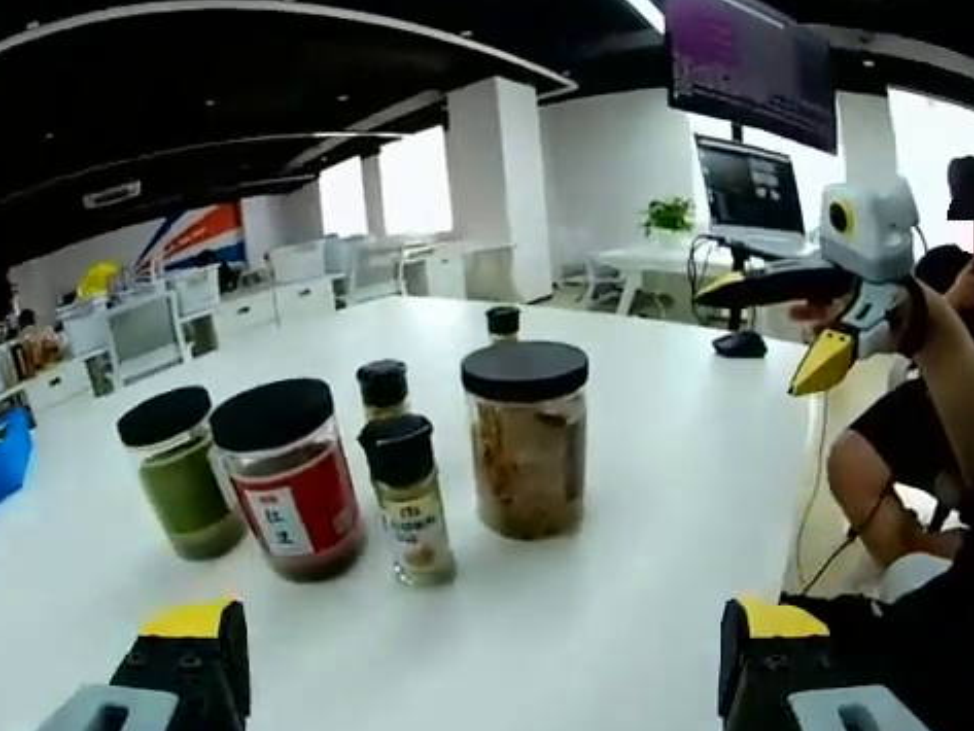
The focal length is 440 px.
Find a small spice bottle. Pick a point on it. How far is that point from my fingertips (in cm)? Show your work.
Where the fingertips would meet: pixel (474, 567), depth ~ 12.4 cm
Small spice bottle: pixel (400, 458), depth ~ 22.7 cm
Forward = object depth - fingertip depth = 22.7 - 12.4 = 10.3 cm
Right of the fingertips ~ -4.1 cm
Down from the fingertips ~ -1.9 cm
Distance = sqrt(forward**2 + right**2 + down**2) = sqrt(10.3**2 + (-4.1)**2 + (-1.9)**2) = 11.2 cm
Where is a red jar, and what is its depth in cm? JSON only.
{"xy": [276, 431], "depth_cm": 22.8}
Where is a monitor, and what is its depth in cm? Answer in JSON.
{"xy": [752, 200], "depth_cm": 79.2}
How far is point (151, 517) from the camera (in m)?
0.333
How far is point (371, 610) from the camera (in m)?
0.245
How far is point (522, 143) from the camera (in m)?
3.918
